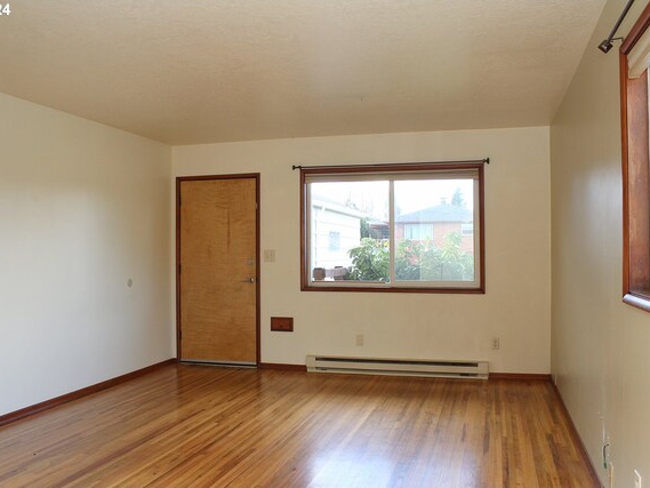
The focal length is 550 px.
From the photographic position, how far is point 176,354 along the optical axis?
6.13 m

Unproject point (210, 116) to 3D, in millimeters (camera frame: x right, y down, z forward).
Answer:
(-985, -1103, 4768)

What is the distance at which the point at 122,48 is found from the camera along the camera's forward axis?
125 inches

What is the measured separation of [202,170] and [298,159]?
3.62 feet

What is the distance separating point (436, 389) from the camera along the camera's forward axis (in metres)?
4.92

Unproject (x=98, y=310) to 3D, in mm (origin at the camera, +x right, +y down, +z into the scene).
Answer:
(-2034, 596, 4970)

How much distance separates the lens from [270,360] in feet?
19.1

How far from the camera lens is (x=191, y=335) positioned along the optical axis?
19.9 ft

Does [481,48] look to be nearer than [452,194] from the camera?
Yes

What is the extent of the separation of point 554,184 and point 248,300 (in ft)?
10.5

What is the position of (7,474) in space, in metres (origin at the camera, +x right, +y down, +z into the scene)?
(-1.76, 1.28, 3.06)

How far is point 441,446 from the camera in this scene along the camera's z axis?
3.46 m

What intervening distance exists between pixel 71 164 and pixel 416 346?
3.55 metres

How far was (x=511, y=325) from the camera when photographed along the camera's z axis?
5225 mm

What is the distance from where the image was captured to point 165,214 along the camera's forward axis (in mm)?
6029

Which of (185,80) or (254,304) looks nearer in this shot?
(185,80)

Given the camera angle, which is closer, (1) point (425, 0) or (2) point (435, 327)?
(1) point (425, 0)

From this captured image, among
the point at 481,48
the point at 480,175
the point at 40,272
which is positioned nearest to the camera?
the point at 481,48

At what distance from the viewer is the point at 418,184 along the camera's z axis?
18.1 feet

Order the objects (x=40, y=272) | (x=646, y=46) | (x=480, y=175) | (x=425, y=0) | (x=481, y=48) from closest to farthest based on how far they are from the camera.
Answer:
(x=646, y=46) < (x=425, y=0) < (x=481, y=48) < (x=40, y=272) < (x=480, y=175)

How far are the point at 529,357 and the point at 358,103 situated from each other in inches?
112

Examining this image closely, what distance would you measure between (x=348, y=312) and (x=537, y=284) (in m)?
1.82

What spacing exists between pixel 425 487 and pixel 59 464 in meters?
2.09
